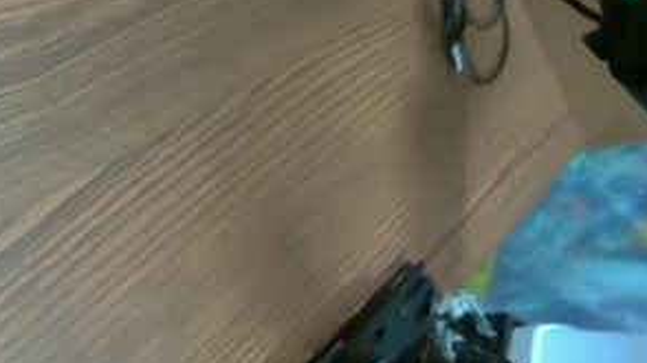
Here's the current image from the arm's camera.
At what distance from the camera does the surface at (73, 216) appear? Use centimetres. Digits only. 44
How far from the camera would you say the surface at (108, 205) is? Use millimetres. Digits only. 461
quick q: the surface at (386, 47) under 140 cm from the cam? yes
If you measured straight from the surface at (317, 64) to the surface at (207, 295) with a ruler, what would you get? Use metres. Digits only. 0.23
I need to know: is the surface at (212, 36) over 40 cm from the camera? yes
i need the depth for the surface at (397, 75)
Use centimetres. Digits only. 71
